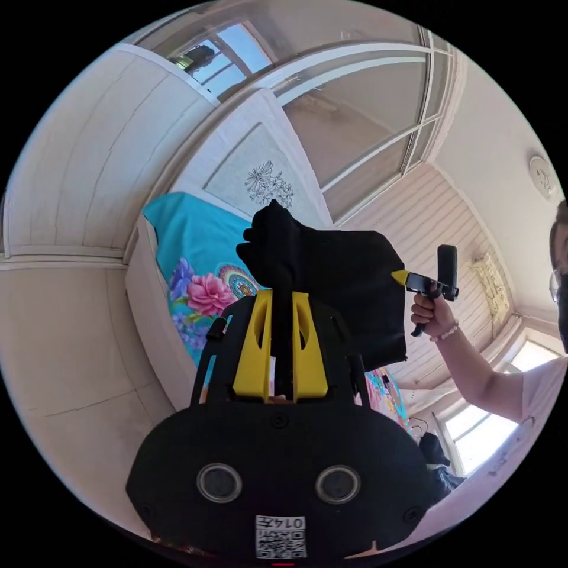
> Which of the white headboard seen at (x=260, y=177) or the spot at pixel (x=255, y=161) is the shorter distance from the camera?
The spot at pixel (x=255, y=161)
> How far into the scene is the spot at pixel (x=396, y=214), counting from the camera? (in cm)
About 200.7 cm
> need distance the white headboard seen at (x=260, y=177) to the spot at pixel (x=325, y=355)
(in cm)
About 86.5 cm
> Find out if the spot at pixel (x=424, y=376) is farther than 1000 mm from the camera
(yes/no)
Yes
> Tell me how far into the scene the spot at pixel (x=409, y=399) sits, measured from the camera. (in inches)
About 66.0 in
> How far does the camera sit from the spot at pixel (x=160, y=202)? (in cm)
About 44.2 cm
